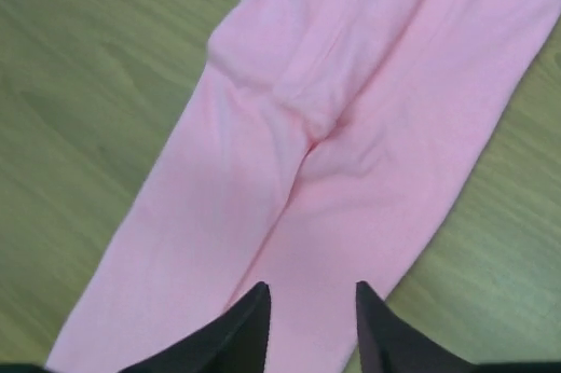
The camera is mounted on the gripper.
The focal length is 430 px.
> The pink cloth @ (x=332, y=130) left of the gripper?
nope
> How far is the pink cloth @ (x=332, y=130) beyond where the jaws currently end, along the gripper axis?
approximately 169 mm
